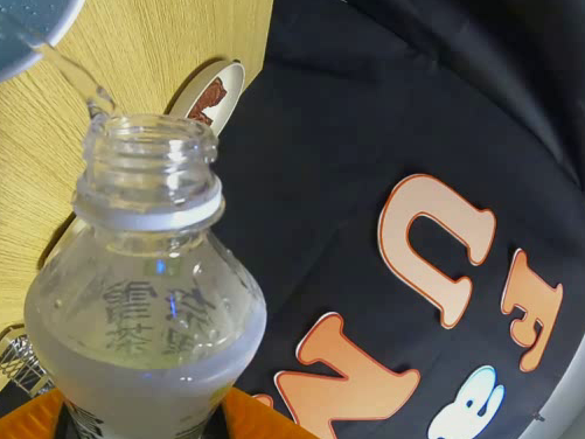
<question>What is the depth value of the surface at (5, 164)?</question>
<answer>roughly 9.2 inches</answer>
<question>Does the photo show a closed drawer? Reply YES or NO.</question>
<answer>NO</answer>
<question>Can the camera see the black cloth wall right now? Reply YES or NO.</question>
<answer>YES</answer>
